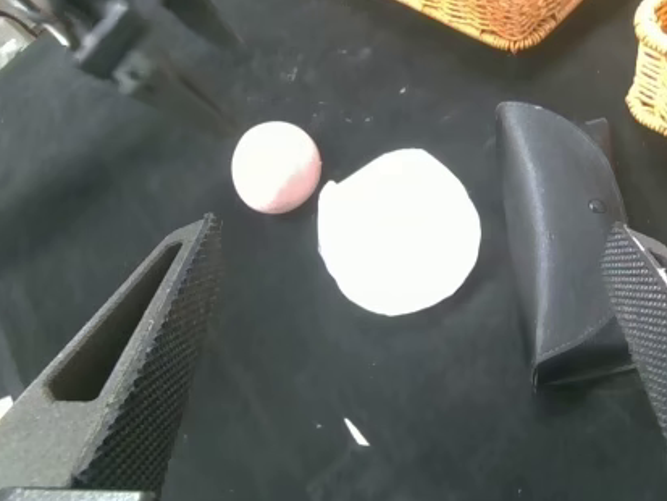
whats closer to the camera the bun at (276, 165) or the point at (440, 175) the point at (440, 175)
What's the camera's distance to the point at (5, 496) in centimetres? No need to be exact. approx. 6 cm
Tell me whether the point at (587, 314) is closer to the camera than the point at (65, 314). yes
I'd like the distance from the camera to the point at (617, 357). [centimetres] No need to be exact. approx. 26 cm
Who's farther from the camera here, the point at (260, 269) or the point at (398, 194)? the point at (260, 269)
distance from the point at (65, 314) to the bun at (276, 165) in centimetres? No need to be exact. approx. 23 cm
